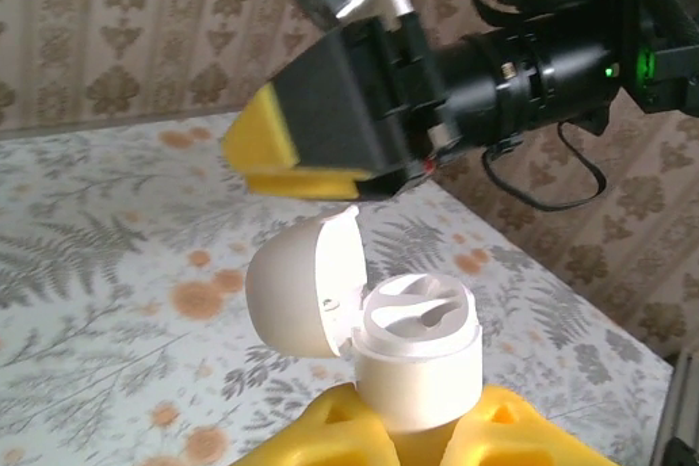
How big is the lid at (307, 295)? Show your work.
True size ≈ 2.4 cm
Endpoints: (298, 224), (316, 357)
Size in the image = sqrt((316 - 298)^2 + (357 - 224)^2) = 134 px
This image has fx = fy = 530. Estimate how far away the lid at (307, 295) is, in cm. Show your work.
Distance = focal length * true size / size in the image = 530 * 2.4 / 134 = 9.5 cm
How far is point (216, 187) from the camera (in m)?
0.62
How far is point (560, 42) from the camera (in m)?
0.26
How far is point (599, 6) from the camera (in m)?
0.27
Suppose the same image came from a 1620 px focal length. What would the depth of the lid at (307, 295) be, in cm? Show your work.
Distance = focal length * true size / size in the image = 1620 * 2.4 / 134 = 29.0 cm
